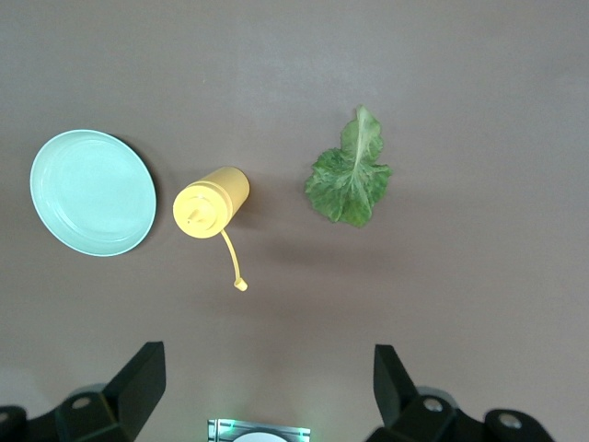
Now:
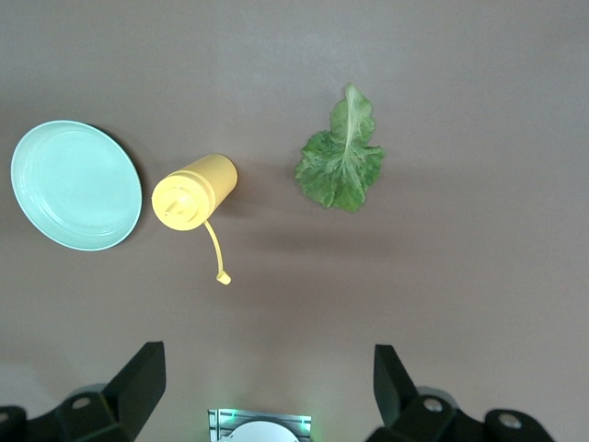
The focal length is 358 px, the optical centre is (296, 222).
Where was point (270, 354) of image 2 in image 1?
[272, 365]
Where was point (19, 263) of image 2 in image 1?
[30, 267]
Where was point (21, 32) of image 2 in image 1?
[51, 46]
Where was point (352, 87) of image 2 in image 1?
[364, 109]
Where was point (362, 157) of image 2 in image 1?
[370, 174]
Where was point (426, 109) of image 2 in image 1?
[432, 131]
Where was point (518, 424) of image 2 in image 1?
on the gripper
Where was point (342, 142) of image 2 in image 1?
[352, 159]
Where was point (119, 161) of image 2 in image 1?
[135, 170]
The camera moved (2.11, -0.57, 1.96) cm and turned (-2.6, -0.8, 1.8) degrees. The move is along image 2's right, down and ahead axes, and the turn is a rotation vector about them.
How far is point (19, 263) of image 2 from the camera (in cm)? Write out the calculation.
Same point in image 1: (30, 267)
Lens distortion: small
With the camera's turn undone = (30, 267) rotated by (2.6, 0.8, -1.8) degrees = (40, 258)
Parallax in x = 40 - 19 = 21 px
Pixels from centre = 40 - 296 = -256 px
Depth = (focal length × move right - pixels from centre × move ahead) / parallax = (358 × 2.11 - (-256) × 1.96) / 21 = (755.38 - (-501.76)) / 21 = 1257.14 / 21 = 59.9 cm
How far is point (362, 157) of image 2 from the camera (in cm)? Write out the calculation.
Same point in image 1: (370, 174)
Lens distortion: small
With the camera's turn undone = (370, 174) rotated by (2.6, 0.8, -1.8) degrees = (374, 155)
Parallax in x = 374 - 362 = 12 px
Pixels from centre = 374 - 296 = 78 px
Depth = (focal length × move right - pixels from centre × move ahead) / parallax = (358 × 2.11 - 78 × 1.96) / 12 = (755.38 - 152.88) / 12 = 602.5 / 12 = 50.2 cm
